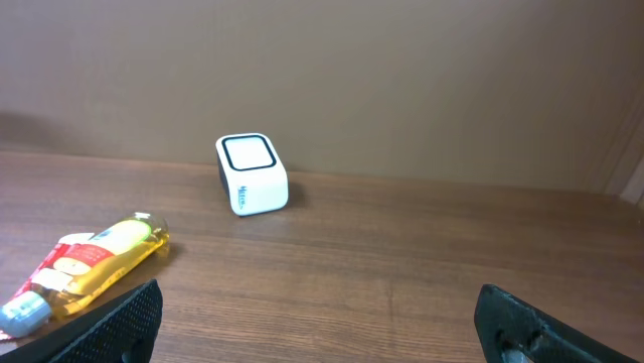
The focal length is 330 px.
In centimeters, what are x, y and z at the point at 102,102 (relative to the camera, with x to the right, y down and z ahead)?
(-40.7, -14.6, 60.7)

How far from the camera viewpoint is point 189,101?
0.593 meters

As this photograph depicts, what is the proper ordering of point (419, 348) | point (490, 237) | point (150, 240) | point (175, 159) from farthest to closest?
point (175, 159), point (490, 237), point (150, 240), point (419, 348)

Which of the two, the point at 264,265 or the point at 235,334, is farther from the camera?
the point at 264,265

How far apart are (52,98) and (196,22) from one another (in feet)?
1.087

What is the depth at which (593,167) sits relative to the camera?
0.582 metres

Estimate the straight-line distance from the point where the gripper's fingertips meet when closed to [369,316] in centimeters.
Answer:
25.6

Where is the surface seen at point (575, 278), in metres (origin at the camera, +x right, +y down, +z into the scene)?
(0.308, 0.118, 0.389)

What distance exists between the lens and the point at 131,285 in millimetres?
345

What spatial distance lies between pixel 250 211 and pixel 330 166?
0.205 m

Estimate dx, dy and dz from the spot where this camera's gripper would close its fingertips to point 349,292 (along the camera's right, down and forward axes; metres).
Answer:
(0.033, 0.086, 0.257)

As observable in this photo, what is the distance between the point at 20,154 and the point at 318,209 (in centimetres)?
61.8

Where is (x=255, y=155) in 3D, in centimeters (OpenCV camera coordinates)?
(-9.8, -3.8, 50.1)

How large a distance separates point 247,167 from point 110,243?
199 millimetres

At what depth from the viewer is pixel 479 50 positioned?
20.19 inches

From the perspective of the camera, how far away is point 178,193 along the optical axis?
1.759ft

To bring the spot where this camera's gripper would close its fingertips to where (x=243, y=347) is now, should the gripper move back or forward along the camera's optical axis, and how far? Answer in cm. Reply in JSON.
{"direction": "forward", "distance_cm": 19.1}

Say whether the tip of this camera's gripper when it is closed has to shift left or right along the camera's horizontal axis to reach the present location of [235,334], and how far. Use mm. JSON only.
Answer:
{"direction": "left", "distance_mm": 76}

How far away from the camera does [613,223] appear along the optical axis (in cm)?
51.2

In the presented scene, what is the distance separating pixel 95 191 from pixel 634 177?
927 mm

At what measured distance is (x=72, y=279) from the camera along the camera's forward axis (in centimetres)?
30.0

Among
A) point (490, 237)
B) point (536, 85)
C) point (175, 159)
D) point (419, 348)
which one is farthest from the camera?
point (175, 159)

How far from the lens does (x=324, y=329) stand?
1.011 ft

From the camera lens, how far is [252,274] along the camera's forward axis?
371mm

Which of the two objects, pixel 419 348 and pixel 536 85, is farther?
pixel 536 85

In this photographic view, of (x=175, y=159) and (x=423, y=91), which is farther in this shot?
(x=175, y=159)

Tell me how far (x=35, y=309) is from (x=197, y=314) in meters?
0.132
